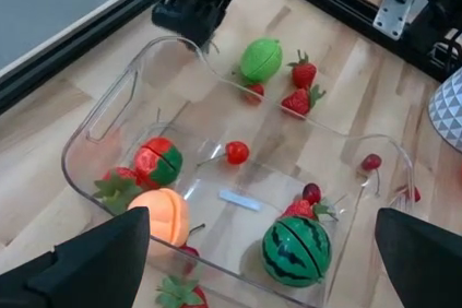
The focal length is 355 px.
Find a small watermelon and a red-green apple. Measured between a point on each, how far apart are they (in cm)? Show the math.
Small watermelon: at (295, 250), depth ≈ 28.8 cm
Red-green apple: at (157, 162), depth ≈ 31.0 cm
Difference across the image ≈ 13.7 cm
Depth difference = 31.0 - 28.8 = 2.2 cm
Straight-line distance = √(difference across the image² + depth difference²) = √(13.7² + 2.2²) = 13.9 cm
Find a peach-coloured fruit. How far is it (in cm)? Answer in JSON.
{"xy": [160, 212], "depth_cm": 28.3}
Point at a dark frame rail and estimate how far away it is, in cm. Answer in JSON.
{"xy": [11, 80], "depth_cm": 34.5}
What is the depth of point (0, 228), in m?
0.286
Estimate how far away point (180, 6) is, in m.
0.318
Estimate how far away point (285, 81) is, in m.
0.478
